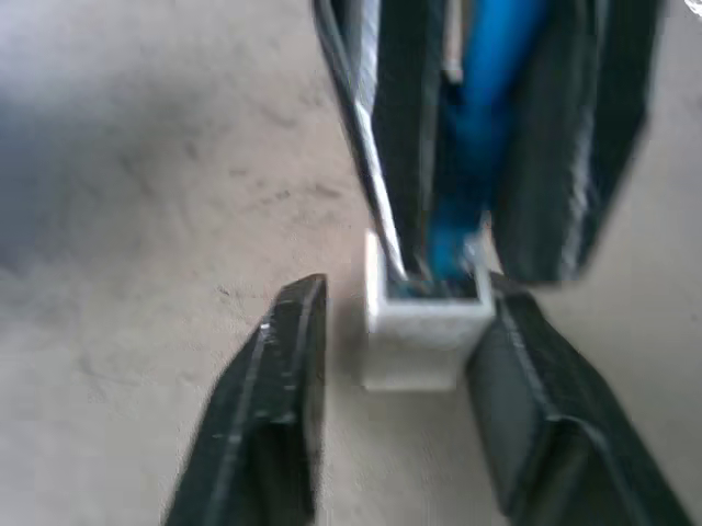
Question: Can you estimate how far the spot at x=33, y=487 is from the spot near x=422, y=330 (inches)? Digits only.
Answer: 3.4

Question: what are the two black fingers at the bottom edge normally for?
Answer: gripping and holding objects

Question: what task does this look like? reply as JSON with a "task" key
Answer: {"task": "putting a blue and black item into a small white square holder, or taking it out"}

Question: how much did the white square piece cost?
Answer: Can't tell its price from the photo.

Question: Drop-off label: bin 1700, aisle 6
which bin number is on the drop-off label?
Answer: bin 1700

